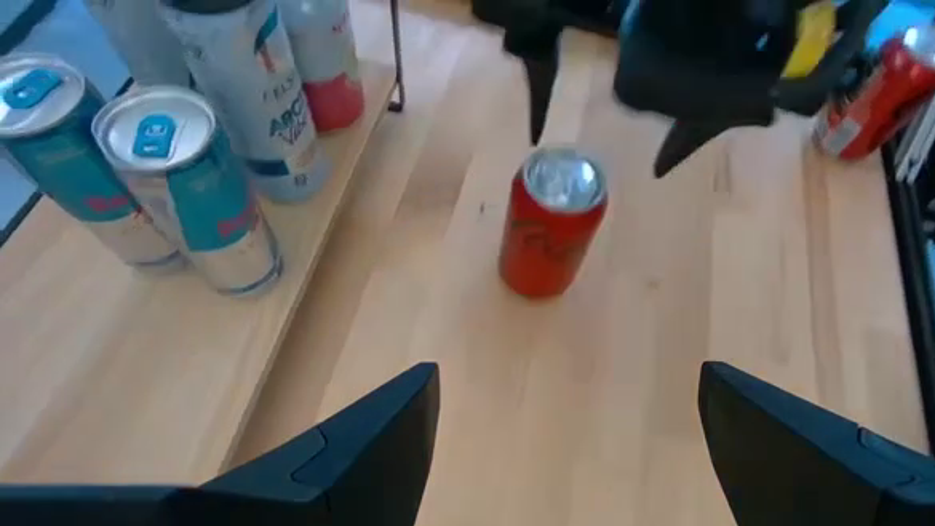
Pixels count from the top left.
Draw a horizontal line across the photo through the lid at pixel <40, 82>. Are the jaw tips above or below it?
Below.
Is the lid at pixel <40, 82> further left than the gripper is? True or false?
True.
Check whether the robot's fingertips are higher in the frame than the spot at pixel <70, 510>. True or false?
True.
